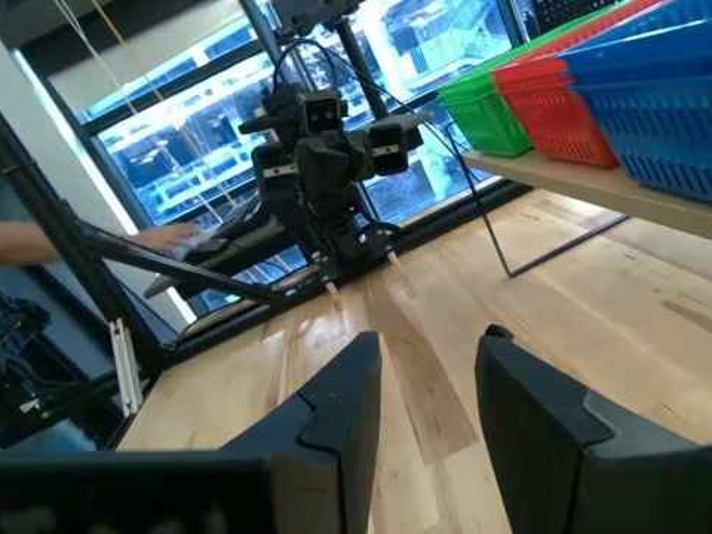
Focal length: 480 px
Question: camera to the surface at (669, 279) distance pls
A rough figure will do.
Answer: 39 centimeters

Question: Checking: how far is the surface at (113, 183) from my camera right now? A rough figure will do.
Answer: 363 centimeters

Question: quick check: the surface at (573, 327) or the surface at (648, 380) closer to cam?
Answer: The surface at (648, 380)

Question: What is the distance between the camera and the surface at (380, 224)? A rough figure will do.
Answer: 78 centimeters

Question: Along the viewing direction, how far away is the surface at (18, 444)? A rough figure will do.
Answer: 79 centimeters

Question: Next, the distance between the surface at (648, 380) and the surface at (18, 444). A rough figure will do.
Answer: 91 centimeters

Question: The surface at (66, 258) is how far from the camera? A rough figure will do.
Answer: 72 centimeters

